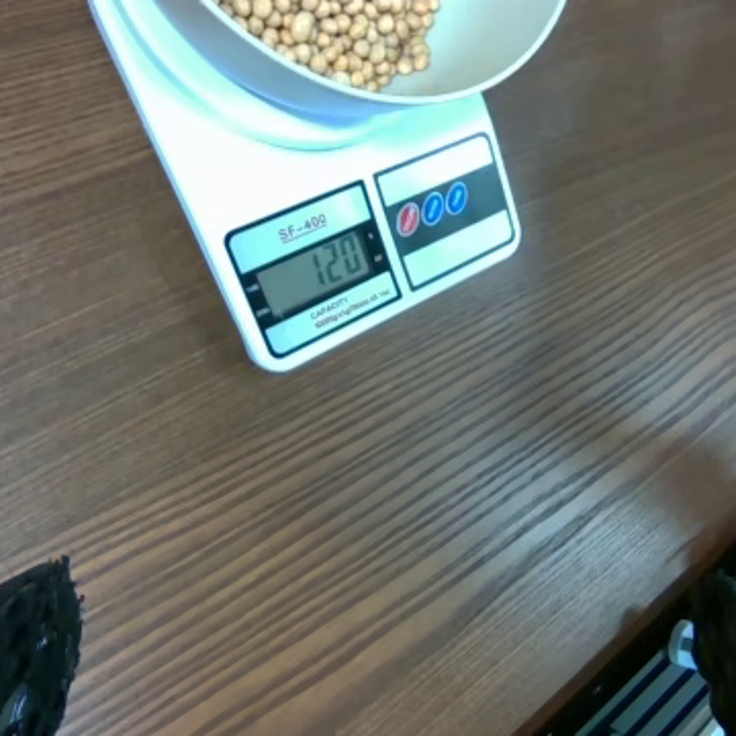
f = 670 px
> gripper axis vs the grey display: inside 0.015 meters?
no
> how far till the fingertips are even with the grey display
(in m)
0.202
